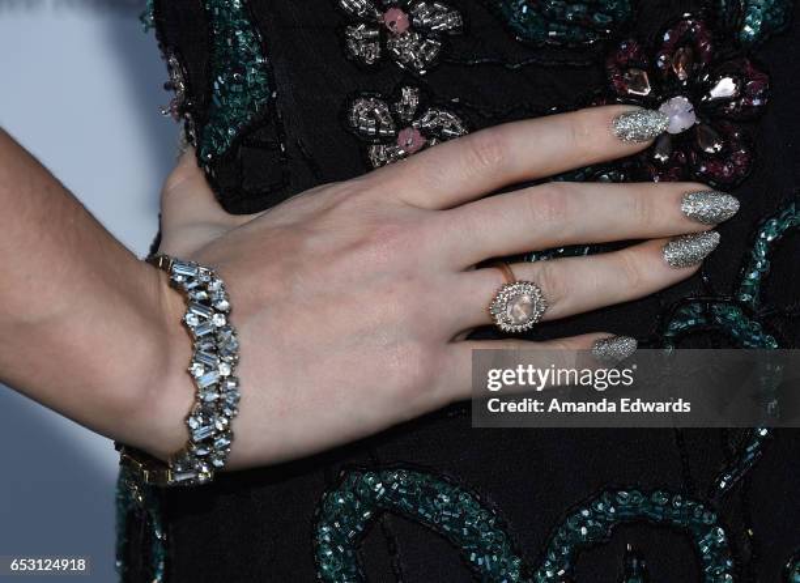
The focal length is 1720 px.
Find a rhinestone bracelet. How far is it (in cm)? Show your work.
Position in the image: (204, 377)
Edge pixels: (188, 484), (209, 269)
Span in the image = √((209 - 188)² + (484 - 269)²) = 216 px
True span ≈ 6.4 cm
Distance = focal length · true span / span in the image = 1720 · 6.4 / 216 = 51.0 cm
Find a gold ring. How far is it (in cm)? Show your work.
Position in the image: (516, 302)
Edge pixels: (505, 262), (524, 331)
Span in the image = √((524 - 505)² + (331 - 262)²) = 72 px
True span ≈ 2.2 cm
Distance = focal length · true span / span in the image = 1720 · 2.2 / 72 = 52.6 cm
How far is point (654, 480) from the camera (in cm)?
55.4
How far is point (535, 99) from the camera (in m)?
0.553
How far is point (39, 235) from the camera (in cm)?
47.7
